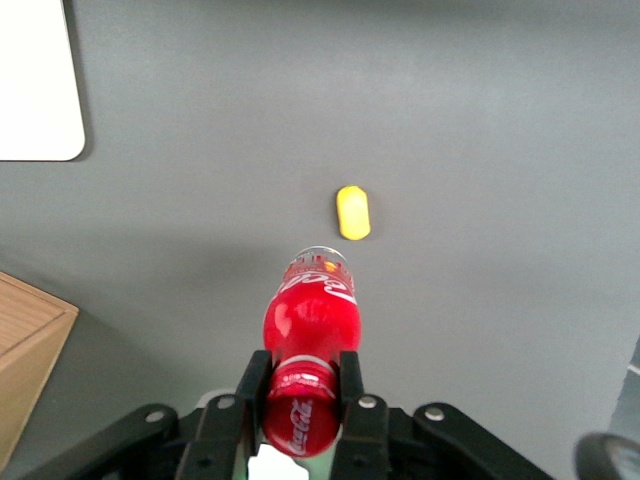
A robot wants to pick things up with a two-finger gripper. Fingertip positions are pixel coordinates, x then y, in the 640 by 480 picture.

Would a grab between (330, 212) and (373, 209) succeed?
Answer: Yes

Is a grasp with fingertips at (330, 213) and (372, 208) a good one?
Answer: Yes

